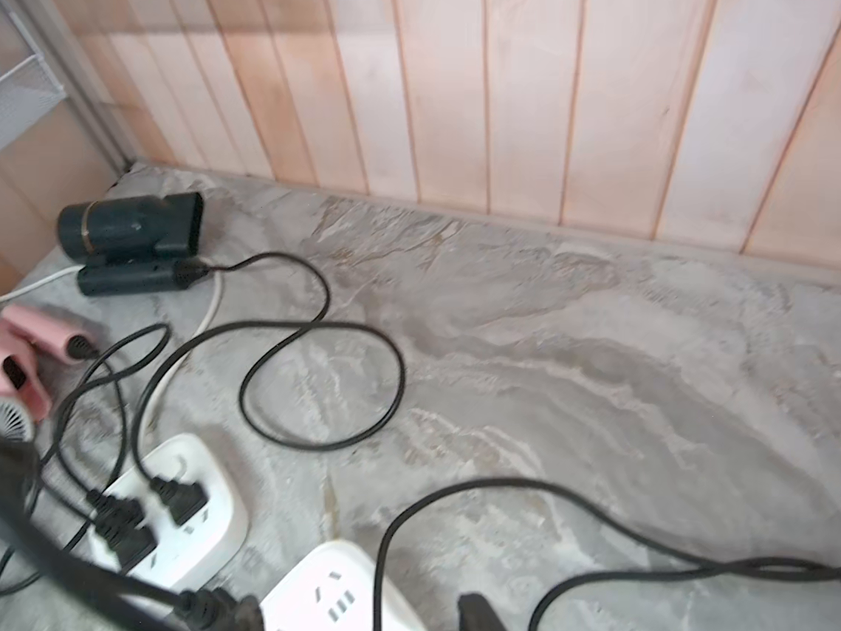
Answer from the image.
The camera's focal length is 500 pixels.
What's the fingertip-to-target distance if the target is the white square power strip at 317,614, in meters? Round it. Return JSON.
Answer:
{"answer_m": 0.22}
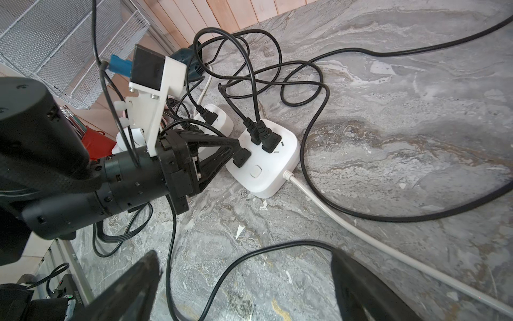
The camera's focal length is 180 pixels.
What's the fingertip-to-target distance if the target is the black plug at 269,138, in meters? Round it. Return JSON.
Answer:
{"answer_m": 0.17}
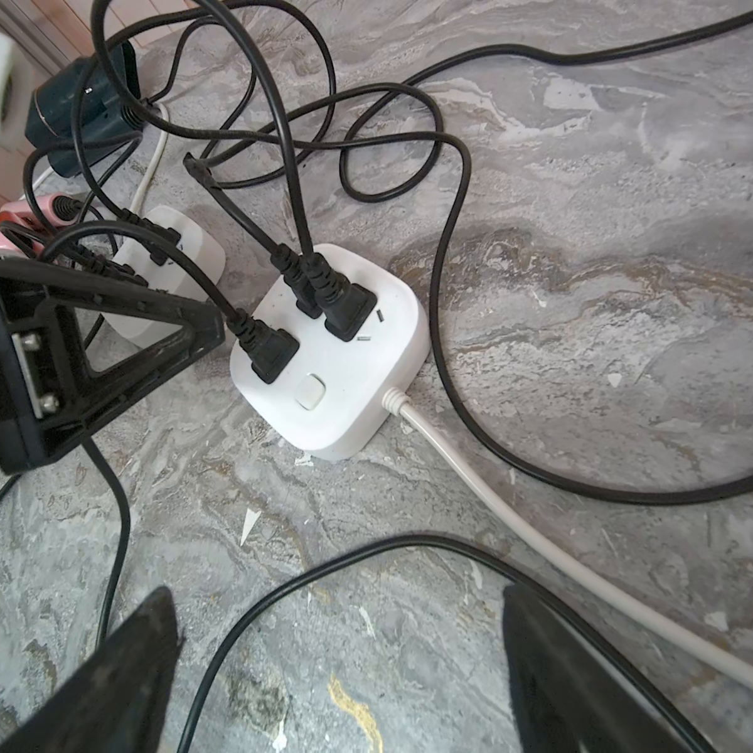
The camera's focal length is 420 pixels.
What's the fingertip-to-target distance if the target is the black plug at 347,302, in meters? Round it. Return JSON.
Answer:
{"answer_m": 0.14}
